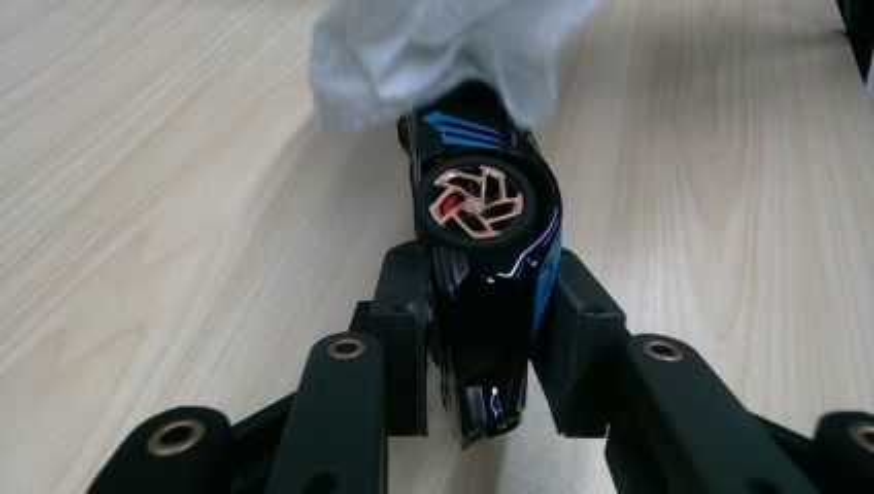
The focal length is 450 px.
Is the breadth of the black toy car smaller than 5 cm? (yes/no)

Yes

The black toy car — real length? Measure in centimeters. Roughly is fine. Number only.

7

How far is the black toy car from me, looking through this camera? Measure in centimeters. Roughly is fine. Number only.

8

